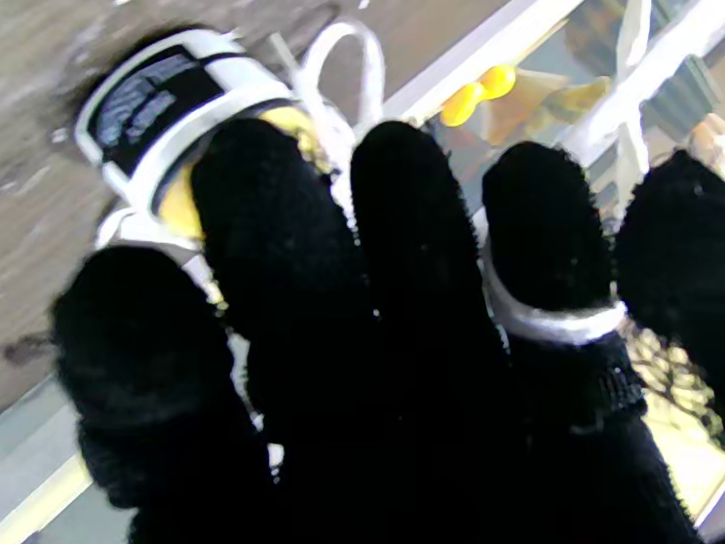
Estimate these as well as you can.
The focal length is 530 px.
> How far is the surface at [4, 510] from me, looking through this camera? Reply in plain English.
451 mm from the camera.
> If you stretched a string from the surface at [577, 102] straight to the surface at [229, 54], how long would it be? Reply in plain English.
Around 434 mm.
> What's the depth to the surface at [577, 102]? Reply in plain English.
Close to 517 mm.
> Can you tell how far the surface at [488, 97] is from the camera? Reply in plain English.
That's 513 mm.
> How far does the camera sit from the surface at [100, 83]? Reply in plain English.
Depth: 176 mm.
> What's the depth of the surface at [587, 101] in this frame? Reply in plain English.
519 mm from the camera.
